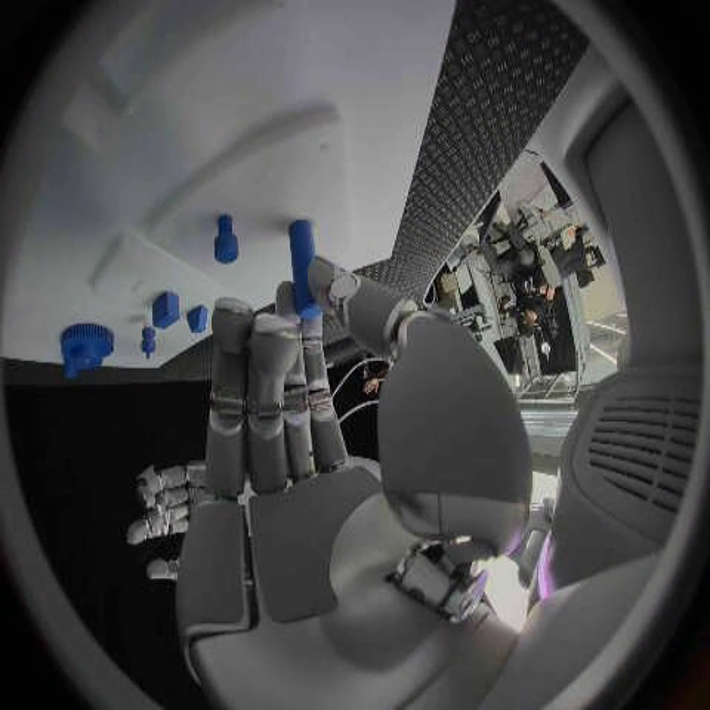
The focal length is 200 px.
Query: Tell me: the blue peg at pixel <302, 249> or pixel <222, 278>, which is nearer the camera?
Result: blue peg at pixel <302, 249>
Query: Tell me how far it is between the blue peg at pixel <302, 249> and pixel <207, 240>. In metres, please. A rough figure will do.
Result: 0.06
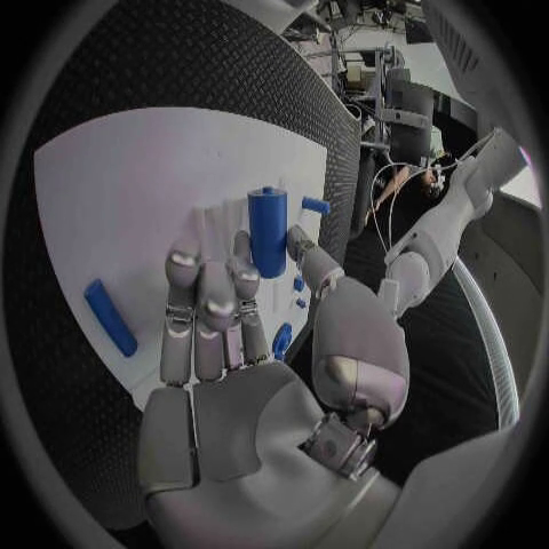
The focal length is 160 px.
Query: Tell me: pixel <247, 130> or pixel <320, 216>, which is nearer the camera?
Result: pixel <247, 130>
Query: Tell me how far it is between pixel <286, 312> and pixel <247, 130>. In metres, please. A rough figure will do.
Result: 0.26
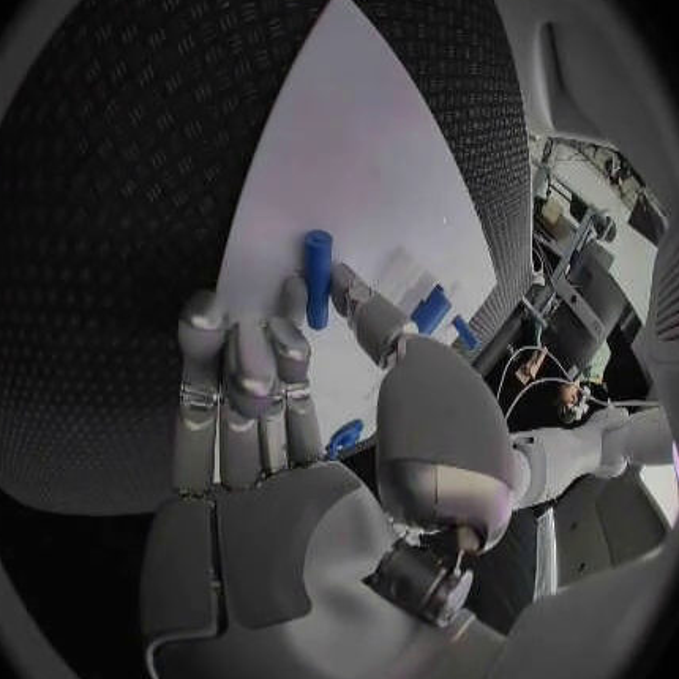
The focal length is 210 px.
Query: Tell me: the small blue peg at pixel <319, 277> or pixel <439, 313>, which is nearer the camera?
Result: small blue peg at pixel <319, 277>
Query: Tell me how far it is between the small blue peg at pixel <319, 277> and pixel <281, 212>. In metres, please. A rough figure will do.
Result: 0.04
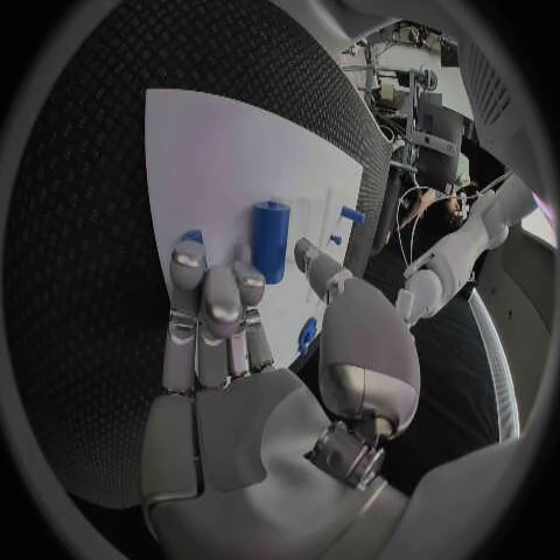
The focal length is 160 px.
Query: Tell me: pixel <254, 109> or pixel <302, 211>, which is nearer the camera?
Result: pixel <254, 109>
Query: Tell me how far it is between the blue cylinder at pixel <272, 239> and pixel <302, 211>. In metres, please. A rough figure will do.
Result: 0.08
